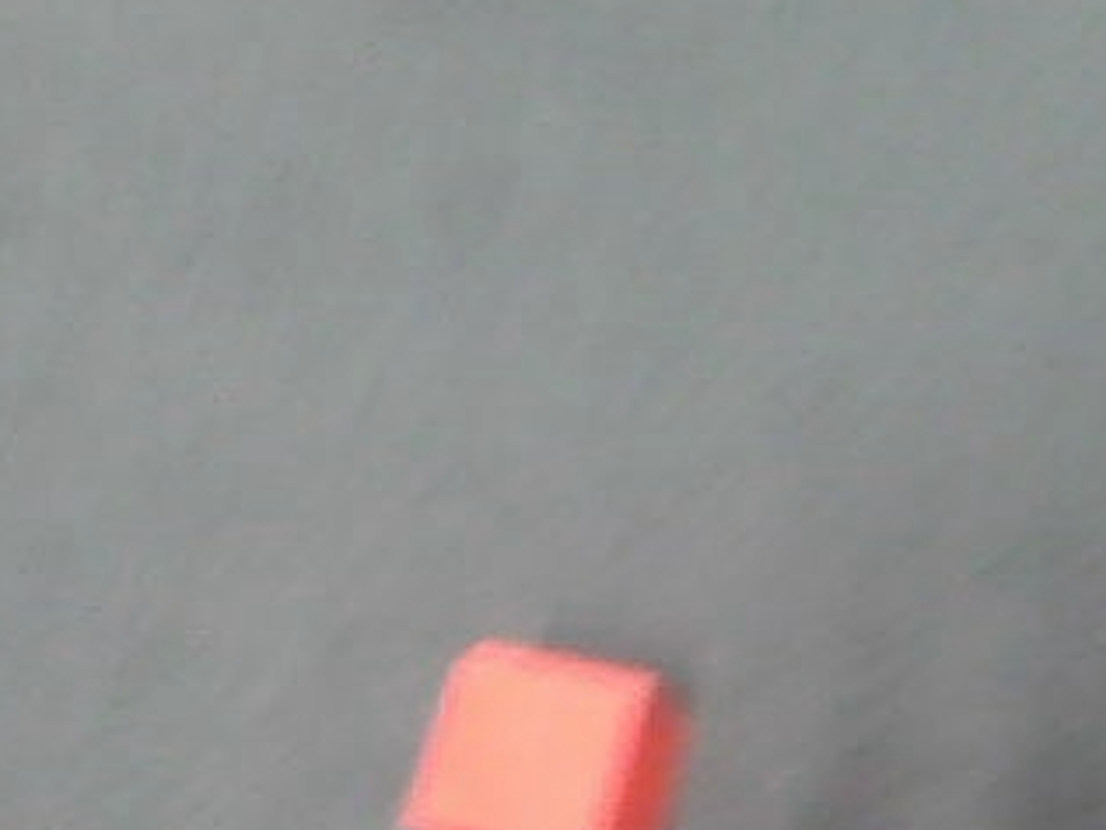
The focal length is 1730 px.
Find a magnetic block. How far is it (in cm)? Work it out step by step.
Pixel: (554, 751)
Edges: (430, 733), (673, 798)
Size in pixels = √((673 - 430)² + (798 - 733)²) = 252 px
Actual size ≈ 4.9 cm
Depth = focal length × actual size / size in pixels = 1730 × 4.9 / 252 = 33.6 cm
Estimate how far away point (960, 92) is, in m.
0.388
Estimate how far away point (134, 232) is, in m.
0.409
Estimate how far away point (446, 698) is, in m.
0.351
